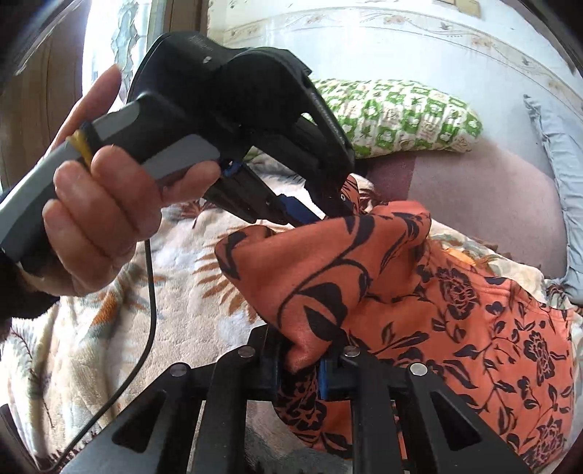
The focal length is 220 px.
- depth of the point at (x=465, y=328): 16 cm
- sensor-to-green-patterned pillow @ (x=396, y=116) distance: 31 cm
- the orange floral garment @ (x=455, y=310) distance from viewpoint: 18 cm
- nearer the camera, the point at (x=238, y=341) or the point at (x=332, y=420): the point at (x=332, y=420)
